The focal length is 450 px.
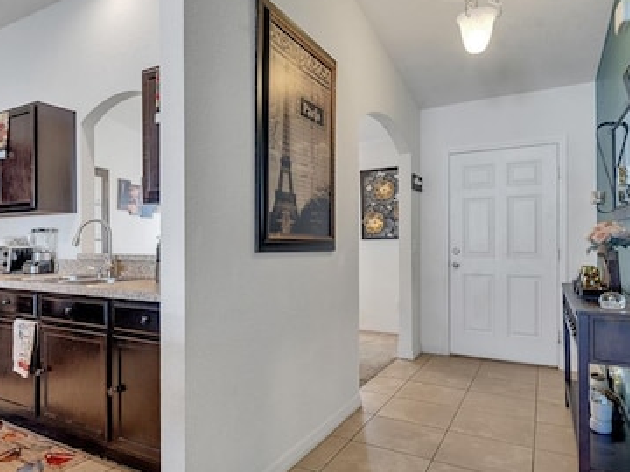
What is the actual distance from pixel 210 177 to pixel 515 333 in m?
3.78

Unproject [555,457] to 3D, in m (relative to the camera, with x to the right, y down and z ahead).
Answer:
(1.23, 1.16, 2.57)

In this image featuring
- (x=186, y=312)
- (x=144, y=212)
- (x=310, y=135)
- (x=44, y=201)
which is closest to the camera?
(x=186, y=312)

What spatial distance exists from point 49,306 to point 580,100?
4.58 m

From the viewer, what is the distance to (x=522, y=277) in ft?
14.8

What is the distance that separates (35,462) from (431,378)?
9.80 ft

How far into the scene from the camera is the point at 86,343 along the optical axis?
2188mm

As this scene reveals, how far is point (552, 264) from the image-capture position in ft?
14.4

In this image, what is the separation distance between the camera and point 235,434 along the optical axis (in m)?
1.86

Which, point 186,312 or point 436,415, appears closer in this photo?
point 186,312

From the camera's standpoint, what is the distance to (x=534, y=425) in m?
2.99

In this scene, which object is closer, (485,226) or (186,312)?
(186,312)

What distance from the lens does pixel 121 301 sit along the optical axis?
2062 mm

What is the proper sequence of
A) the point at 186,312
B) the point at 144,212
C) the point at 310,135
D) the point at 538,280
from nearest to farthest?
the point at 186,312
the point at 310,135
the point at 538,280
the point at 144,212

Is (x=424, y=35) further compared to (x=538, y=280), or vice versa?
(x=538, y=280)

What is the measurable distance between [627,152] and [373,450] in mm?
2110

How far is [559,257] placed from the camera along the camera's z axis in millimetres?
4356

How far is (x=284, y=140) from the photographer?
2.18 metres

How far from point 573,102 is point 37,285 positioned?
457 centimetres

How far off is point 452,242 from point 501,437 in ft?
7.52

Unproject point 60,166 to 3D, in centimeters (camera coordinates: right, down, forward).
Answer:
(-197, -53, 319)

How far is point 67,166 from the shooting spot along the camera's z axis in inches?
128

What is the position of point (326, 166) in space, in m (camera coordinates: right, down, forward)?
(0.04, -0.40, 2.63)
